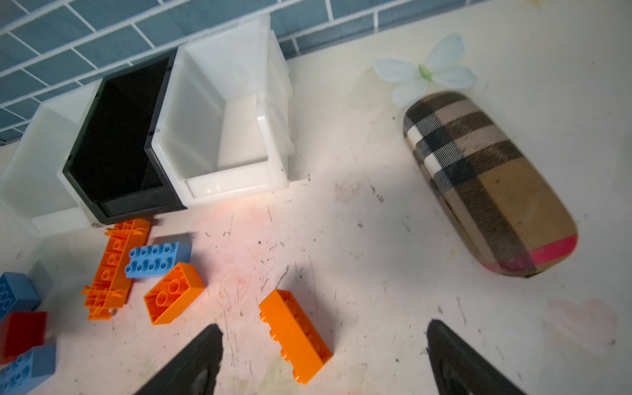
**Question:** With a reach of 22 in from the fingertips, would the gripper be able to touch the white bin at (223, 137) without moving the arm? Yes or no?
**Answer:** yes

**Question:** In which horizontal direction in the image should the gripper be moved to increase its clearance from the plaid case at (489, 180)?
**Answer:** left

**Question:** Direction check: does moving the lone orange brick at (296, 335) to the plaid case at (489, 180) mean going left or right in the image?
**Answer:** right

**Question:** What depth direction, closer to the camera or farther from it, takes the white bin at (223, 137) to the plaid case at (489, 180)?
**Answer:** closer

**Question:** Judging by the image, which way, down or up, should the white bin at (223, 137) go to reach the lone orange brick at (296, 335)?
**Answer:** down

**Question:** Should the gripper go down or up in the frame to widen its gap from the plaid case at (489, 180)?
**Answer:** down

